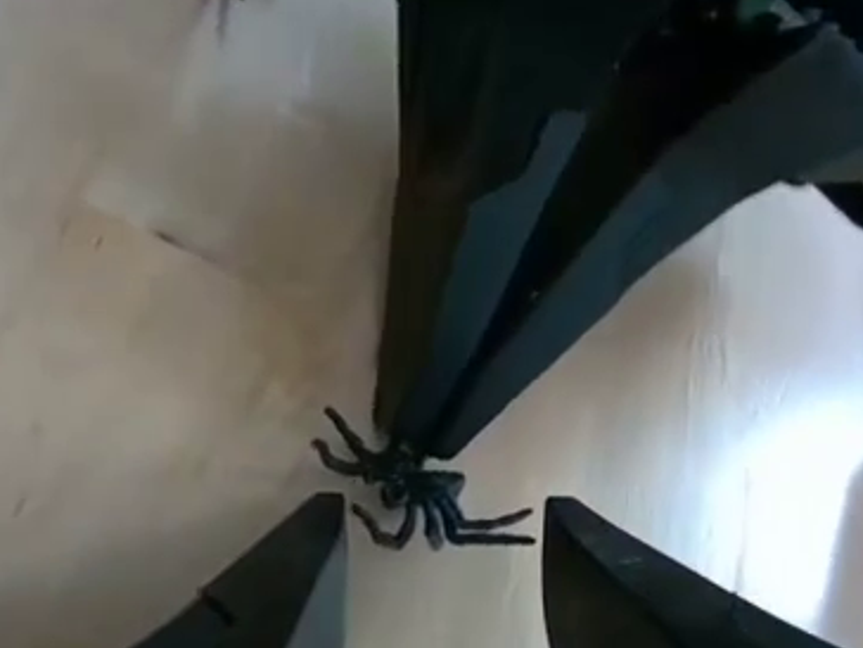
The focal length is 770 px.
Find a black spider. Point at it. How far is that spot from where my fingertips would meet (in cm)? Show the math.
Where the fingertips would meet: pixel (461, 540), depth: about 10.9 cm
Black spider: pixel (420, 490), depth: about 11.5 cm
Forward = object depth - fingertip depth = 11.5 - 10.9 = 0.6 cm
Right of the fingertips: about -0.5 cm
Down from the fingertips: about -0.6 cm
Distance = sqrt(forward^2 + right^2 + down^2) = sqrt(0.6^2 + (-0.5)^2 + (-0.6)^2) = 1.0 cm
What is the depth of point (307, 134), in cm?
13.2
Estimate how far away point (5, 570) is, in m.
0.090
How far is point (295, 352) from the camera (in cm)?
11.7
